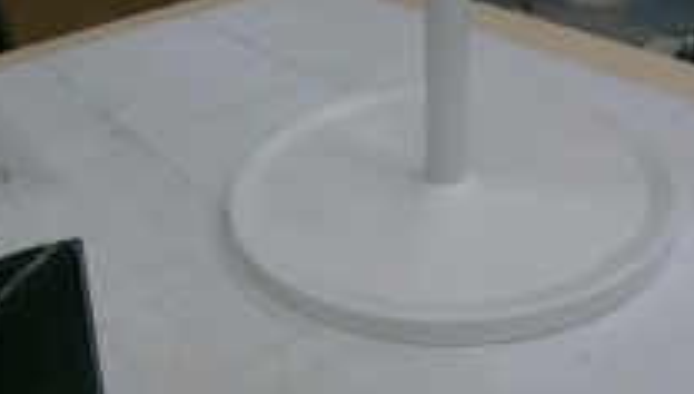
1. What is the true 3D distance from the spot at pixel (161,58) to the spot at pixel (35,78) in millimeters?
The Euclidean distance from the spot at pixel (161,58) to the spot at pixel (35,78) measures 93 mm.
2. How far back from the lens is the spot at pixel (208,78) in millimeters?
The depth at the spot at pixel (208,78) is 506 mm.
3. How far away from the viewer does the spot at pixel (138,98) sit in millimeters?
In this image, the depth of the spot at pixel (138,98) is roughly 490 mm.
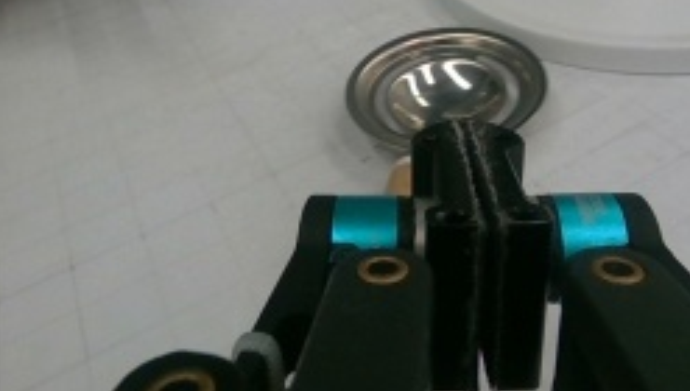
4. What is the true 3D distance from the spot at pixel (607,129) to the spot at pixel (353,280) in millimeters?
The Euclidean distance from the spot at pixel (607,129) to the spot at pixel (353,280) measures 167 mm.
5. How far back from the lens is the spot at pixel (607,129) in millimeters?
The depth at the spot at pixel (607,129) is 203 mm.
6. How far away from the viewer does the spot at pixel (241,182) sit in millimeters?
In this image, the depth of the spot at pixel (241,182) is roughly 221 mm.
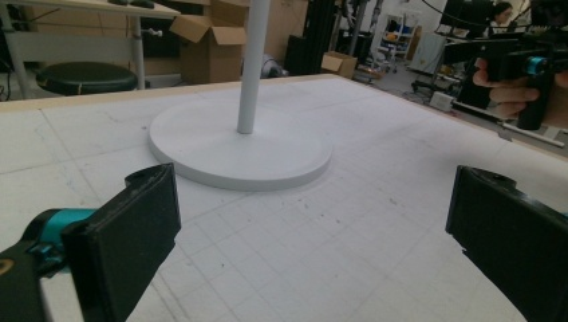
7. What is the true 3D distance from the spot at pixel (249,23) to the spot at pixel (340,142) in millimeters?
The Euclidean distance from the spot at pixel (249,23) to the spot at pixel (340,142) measures 192 mm.
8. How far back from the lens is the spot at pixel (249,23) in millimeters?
The depth at the spot at pixel (249,23) is 292 mm.
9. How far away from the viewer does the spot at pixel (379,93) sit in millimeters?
In this image, the depth of the spot at pixel (379,93) is roughly 704 mm.
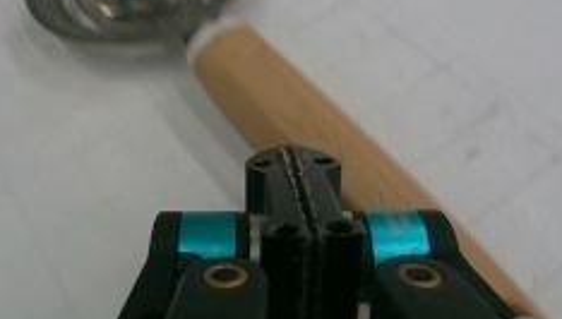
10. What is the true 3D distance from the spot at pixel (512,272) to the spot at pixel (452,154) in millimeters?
The Euclidean distance from the spot at pixel (512,272) to the spot at pixel (452,154) measures 33 mm.
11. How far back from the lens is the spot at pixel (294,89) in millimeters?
The depth at the spot at pixel (294,89) is 137 mm.
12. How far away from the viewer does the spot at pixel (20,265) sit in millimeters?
In this image, the depth of the spot at pixel (20,265) is roughly 122 mm.
